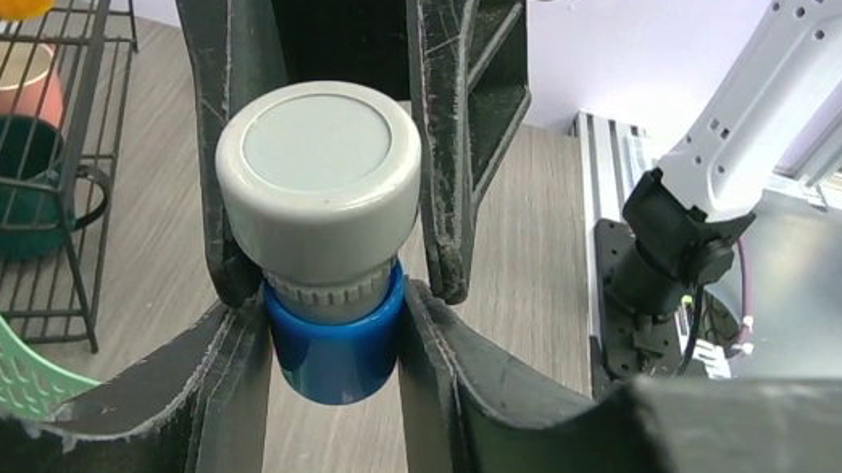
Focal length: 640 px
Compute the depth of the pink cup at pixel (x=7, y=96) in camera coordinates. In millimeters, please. Approx. 500mm.
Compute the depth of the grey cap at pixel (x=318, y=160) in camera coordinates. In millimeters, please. Approx. 95mm.
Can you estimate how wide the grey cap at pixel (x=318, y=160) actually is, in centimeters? Approx. 2.9cm.
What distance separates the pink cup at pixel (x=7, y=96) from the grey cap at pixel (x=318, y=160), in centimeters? Approx. 49.1cm.
